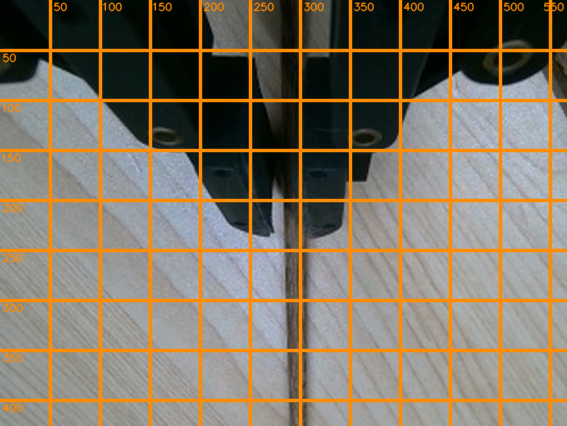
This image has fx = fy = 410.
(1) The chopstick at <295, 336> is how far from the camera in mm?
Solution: 129
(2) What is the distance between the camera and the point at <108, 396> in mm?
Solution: 145
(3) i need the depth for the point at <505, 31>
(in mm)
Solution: 51
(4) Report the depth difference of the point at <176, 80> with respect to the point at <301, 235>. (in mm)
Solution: -49
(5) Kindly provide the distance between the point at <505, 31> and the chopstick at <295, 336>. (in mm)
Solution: 103
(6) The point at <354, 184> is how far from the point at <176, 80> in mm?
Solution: 61
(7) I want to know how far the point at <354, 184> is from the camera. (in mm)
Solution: 112
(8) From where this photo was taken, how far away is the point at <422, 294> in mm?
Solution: 120
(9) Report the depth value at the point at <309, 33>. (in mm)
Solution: 99
